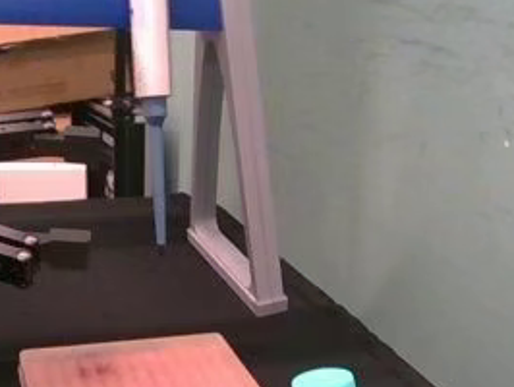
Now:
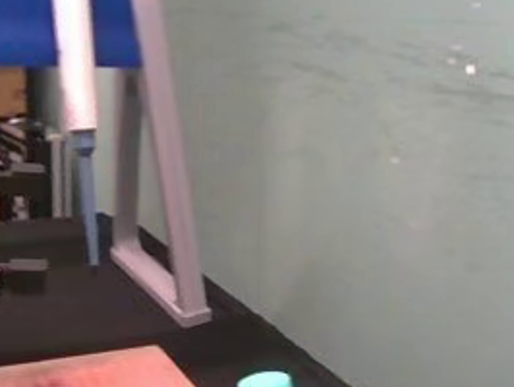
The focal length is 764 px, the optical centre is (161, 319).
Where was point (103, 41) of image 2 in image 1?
[180, 1]
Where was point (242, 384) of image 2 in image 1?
[297, 381]
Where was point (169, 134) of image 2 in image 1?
[248, 104]
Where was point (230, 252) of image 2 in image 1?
[322, 241]
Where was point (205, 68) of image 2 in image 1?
[303, 45]
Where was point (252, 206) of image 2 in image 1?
[346, 192]
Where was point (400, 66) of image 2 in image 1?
out of view
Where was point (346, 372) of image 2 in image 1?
[440, 374]
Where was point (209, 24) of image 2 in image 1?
out of view
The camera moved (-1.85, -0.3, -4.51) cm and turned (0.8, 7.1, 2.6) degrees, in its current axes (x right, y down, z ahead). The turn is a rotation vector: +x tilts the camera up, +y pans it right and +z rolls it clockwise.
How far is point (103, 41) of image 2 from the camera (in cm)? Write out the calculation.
Match in image 1: (180, 1)
Lens distortion: small
Corrected for the turn = (180, 1) rotated by (-0.8, -7.1, -2.6) degrees = (71, 13)
Shift in x = 71 - 103 = -32 px
Pixels from centre = 71 - 161 = -90 px
Depth = (focal length * move right - pixels from centre * move ahead) / shift = (764 * (-1.85) - (-90) * (-4.51)) / (-32) = (-1413.4 - 405.9) / (-32) = -1819.3 / (-32) = 56.9 cm
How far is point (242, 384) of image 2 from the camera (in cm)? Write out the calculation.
Match in image 1: (297, 381)
Lens distortion: small
Corrected for the turn = (297, 381) rotated by (-0.8, -7.1, -2.6) degrees = (204, 387)
Shift in x = 204 - 242 = -38 px
Pixels from centre = 204 - 161 = 43 px
Depth = (focal length * move right - pixels from centre * move ahead) / shift = (764 * (-1.85) - 43 * (-4.51)) / (-38) = (-1413.4 - (-193.93)) / (-38) = -1219.47 / (-38) = 32.1 cm
